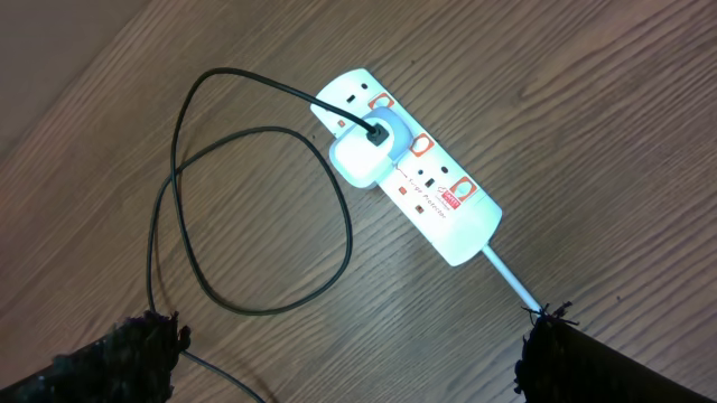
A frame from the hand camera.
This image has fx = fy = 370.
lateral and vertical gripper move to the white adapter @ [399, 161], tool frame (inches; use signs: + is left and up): -1.5, -1.3
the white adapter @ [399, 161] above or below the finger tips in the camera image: above
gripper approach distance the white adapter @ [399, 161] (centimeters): 24.2
